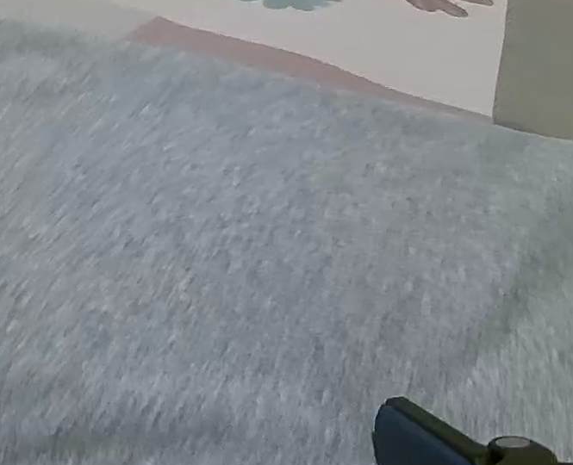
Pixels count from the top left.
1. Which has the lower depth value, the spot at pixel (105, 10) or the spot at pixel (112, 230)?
Closer: the spot at pixel (112, 230)
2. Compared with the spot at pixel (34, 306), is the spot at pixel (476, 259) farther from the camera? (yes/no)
yes
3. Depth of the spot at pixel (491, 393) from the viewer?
Looks like 0.16 m.
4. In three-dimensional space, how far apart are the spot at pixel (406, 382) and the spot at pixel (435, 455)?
Close to 0.05 m.
